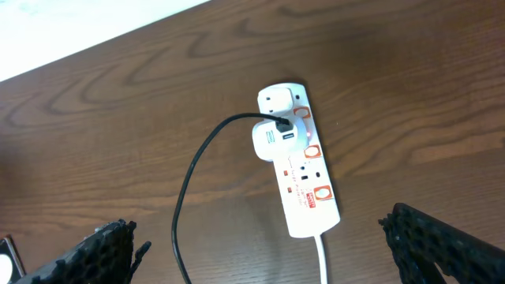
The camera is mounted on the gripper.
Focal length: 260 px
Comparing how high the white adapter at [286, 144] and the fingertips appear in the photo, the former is higher.
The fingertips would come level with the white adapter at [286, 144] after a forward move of 211 millimeters.
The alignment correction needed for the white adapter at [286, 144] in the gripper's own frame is 43 millimeters to the right and 63 millimeters down.
